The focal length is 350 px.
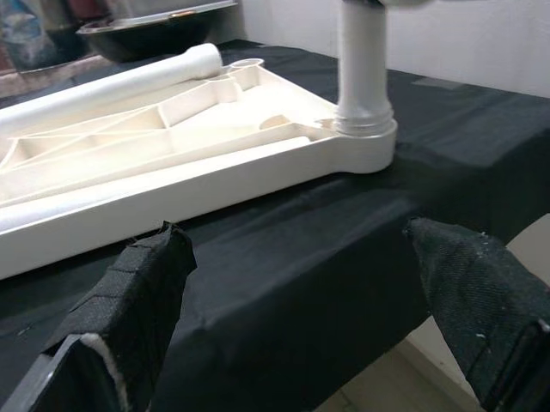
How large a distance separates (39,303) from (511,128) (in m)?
0.414

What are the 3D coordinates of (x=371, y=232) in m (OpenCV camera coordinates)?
(0.064, 0.018, 0.237)

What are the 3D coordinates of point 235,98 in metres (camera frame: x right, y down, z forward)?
(-0.060, -0.151, 0.488)

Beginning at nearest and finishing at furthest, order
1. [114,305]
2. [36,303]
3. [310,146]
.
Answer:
[114,305] → [36,303] → [310,146]

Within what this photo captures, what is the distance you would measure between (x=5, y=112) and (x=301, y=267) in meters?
0.422

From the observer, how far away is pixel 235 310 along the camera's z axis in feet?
0.660

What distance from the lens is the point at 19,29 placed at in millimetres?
901

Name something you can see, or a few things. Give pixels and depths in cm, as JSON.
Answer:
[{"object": "corner socket", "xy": [365, 150], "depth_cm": 27.9}]

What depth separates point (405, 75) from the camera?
497mm

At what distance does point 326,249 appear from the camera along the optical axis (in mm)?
229

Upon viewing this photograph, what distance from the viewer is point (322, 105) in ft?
1.133

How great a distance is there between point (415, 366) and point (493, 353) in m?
0.850

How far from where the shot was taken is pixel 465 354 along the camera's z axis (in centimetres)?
7.5

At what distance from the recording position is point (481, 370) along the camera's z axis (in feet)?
0.227

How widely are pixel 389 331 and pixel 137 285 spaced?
9.23 inches

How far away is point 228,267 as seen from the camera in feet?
0.751

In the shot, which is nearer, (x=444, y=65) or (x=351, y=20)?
(x=351, y=20)
